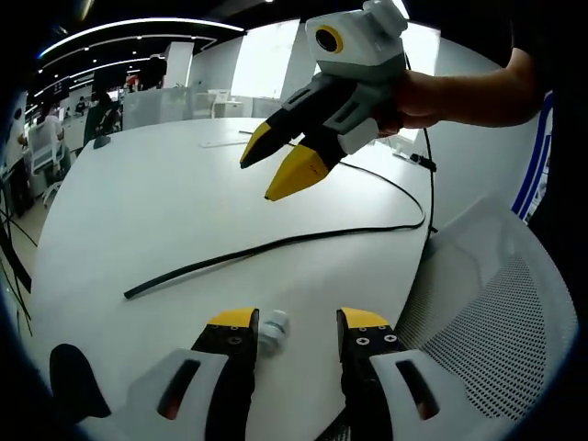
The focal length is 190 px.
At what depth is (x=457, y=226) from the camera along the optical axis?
0.29 m

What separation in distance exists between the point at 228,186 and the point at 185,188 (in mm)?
80

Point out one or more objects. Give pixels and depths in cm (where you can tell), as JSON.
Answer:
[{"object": "cable", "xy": [277, 243]}, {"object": "gland", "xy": [273, 330], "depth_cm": 13.9}]

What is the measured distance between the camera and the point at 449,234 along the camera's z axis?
0.31 meters

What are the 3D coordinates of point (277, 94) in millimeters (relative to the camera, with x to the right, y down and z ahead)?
(-405, -2553, 3247)

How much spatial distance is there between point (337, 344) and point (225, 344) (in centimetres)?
11.8

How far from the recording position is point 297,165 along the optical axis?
0.458 feet

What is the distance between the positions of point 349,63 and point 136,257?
28.3cm

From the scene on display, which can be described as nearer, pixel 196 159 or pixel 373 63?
pixel 373 63

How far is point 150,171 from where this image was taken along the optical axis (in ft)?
1.04

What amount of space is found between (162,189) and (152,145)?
34.3 centimetres

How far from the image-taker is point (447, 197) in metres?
1.92

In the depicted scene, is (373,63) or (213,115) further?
(213,115)

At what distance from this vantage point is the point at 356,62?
10.9cm

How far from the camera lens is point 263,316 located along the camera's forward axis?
0.16 meters

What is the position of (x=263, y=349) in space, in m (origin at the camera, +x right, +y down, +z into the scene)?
(-0.028, 0.103, 0.131)

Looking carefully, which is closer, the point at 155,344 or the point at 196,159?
the point at 155,344

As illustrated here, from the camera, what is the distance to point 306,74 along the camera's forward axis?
267.8cm
